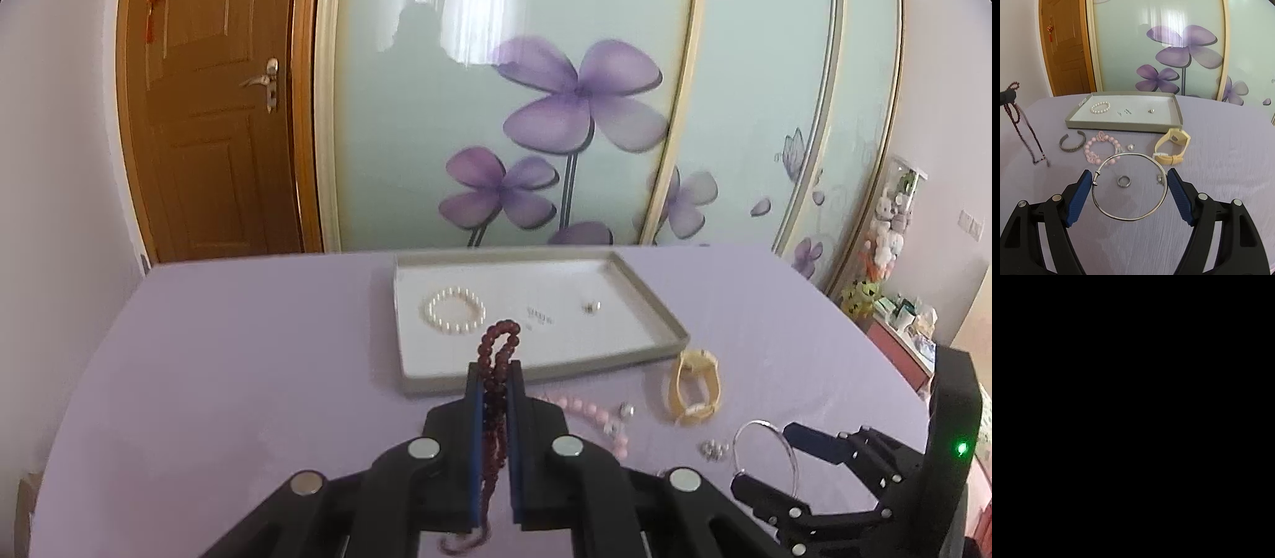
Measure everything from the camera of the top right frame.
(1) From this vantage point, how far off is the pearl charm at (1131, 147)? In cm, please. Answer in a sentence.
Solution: Seen from the camera, the pearl charm at (1131, 147) lies at a depth of 25.5 cm.
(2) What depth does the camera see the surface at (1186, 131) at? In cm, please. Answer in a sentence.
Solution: The depth of the surface at (1186, 131) is 30.2 cm.
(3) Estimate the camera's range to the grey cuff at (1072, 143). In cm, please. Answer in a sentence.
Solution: Measured from the camera, the grey cuff at (1072, 143) is 27.6 cm away.
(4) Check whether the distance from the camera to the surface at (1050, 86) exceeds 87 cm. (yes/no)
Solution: Yes.
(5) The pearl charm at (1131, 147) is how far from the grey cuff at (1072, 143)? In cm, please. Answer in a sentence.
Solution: The distance of the grey cuff at (1072, 143) from the pearl charm at (1131, 147) is about 13.9 cm.
